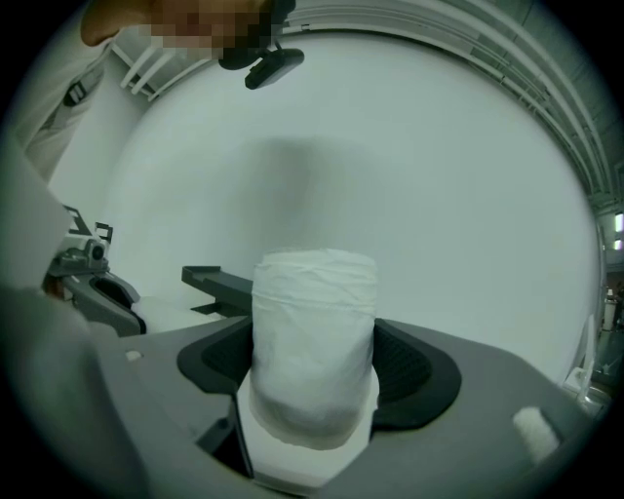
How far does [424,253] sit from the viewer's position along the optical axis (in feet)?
0.708

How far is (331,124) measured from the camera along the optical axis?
272mm

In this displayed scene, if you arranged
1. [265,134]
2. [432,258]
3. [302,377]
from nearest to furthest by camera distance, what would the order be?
1. [302,377]
2. [432,258]
3. [265,134]

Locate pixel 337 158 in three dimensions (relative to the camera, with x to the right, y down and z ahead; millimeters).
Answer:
(47, -173, 258)

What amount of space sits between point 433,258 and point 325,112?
393mm

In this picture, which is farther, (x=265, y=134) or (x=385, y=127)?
(x=265, y=134)

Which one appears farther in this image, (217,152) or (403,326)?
(217,152)

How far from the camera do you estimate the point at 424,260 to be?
215mm

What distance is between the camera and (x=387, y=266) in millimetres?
224

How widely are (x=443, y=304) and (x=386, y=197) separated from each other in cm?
21.5

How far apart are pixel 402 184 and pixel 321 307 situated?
275mm

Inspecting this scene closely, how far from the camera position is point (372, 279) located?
7.2 cm

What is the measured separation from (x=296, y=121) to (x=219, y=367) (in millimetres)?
425

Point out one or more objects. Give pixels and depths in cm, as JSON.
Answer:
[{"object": "holder", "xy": [215, 285], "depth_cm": 16.3}]

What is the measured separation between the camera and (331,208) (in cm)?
24.9

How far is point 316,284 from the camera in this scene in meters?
0.062

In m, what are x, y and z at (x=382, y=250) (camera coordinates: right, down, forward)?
(0.113, 0.006, 0.228)

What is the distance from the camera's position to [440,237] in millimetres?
214
